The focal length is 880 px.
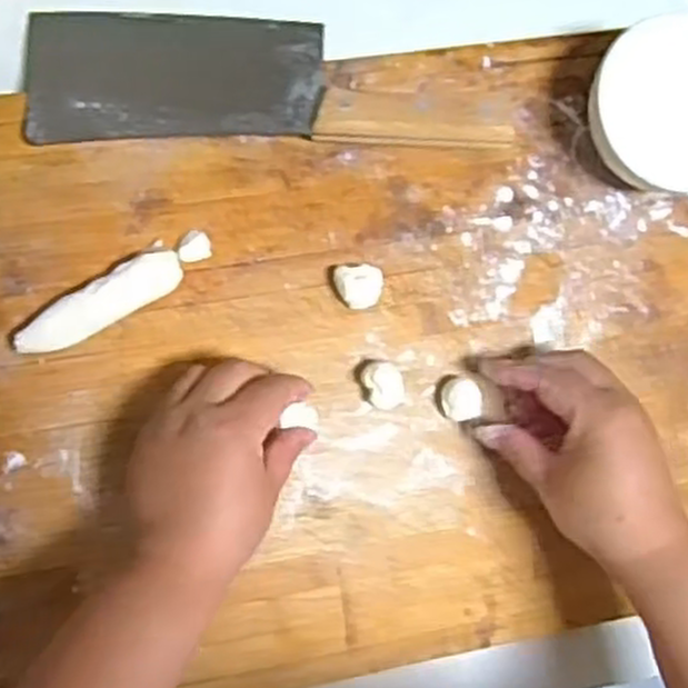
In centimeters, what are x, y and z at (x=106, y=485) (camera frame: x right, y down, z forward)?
(-13.1, 7.8, 48.3)

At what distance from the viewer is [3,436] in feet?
1.564

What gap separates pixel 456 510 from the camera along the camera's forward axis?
0.511m

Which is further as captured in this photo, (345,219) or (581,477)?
(345,219)

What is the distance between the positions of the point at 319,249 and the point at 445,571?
20.0 centimetres

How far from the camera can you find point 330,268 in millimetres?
505

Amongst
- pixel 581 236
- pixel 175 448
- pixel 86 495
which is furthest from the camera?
pixel 581 236

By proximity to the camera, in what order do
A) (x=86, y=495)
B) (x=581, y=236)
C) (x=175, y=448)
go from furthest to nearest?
(x=581, y=236), (x=86, y=495), (x=175, y=448)

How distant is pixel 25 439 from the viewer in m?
0.477

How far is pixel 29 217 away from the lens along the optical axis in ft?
1.603

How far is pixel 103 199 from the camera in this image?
49.3 cm

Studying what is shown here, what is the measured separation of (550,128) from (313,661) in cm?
34.4

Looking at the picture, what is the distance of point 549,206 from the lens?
529mm

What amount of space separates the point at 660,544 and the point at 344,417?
182 mm

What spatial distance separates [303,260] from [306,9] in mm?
172

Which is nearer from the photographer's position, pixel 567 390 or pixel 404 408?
pixel 567 390

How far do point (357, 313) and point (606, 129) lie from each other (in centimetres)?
17.1

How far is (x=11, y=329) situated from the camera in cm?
48.2

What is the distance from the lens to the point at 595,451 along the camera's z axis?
43.9cm

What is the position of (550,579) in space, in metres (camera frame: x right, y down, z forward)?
(0.122, 0.139, 0.515)

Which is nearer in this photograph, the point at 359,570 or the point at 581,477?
the point at 581,477

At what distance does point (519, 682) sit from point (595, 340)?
0.717 feet

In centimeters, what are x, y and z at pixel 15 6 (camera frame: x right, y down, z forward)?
(-18.9, -19.4, 51.6)
